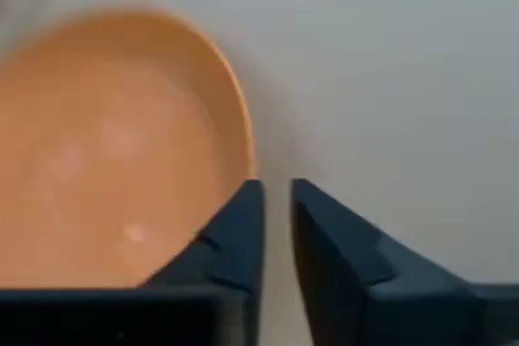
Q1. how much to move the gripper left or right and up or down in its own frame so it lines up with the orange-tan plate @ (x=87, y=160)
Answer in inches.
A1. 4.3 inches left, 2.6 inches down

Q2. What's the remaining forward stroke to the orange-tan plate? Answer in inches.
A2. 6.2 inches

